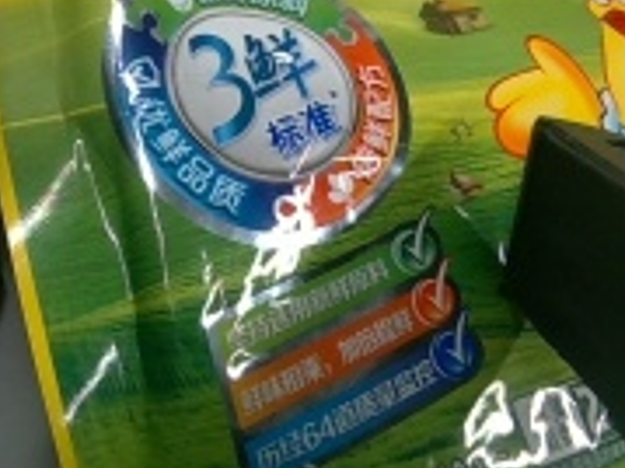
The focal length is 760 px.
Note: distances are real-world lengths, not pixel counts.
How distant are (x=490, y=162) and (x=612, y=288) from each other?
0.031 meters

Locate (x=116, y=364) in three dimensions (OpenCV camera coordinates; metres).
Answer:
(-0.023, 0.015, 0.086)

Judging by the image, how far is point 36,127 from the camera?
90mm

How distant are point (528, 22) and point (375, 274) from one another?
5.3cm

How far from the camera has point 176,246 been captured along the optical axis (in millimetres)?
90

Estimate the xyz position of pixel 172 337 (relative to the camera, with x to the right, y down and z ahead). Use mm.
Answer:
(-16, 12, 88)

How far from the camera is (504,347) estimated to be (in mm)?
102

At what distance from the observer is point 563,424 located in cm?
10.3

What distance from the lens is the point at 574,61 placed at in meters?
0.124

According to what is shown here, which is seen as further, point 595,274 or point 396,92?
point 396,92

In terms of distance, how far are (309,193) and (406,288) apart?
0.057 ft

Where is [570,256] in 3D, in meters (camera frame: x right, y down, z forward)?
(0.028, 0.002, 0.089)

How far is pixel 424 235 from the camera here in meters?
0.102

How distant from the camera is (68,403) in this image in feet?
0.274

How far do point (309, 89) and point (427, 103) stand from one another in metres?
0.018

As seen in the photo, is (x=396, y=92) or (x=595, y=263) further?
(x=396, y=92)

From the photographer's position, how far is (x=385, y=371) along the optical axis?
9.6 cm

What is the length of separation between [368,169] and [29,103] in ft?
0.146

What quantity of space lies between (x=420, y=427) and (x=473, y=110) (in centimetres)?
4.5

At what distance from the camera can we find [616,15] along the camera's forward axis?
13.2cm
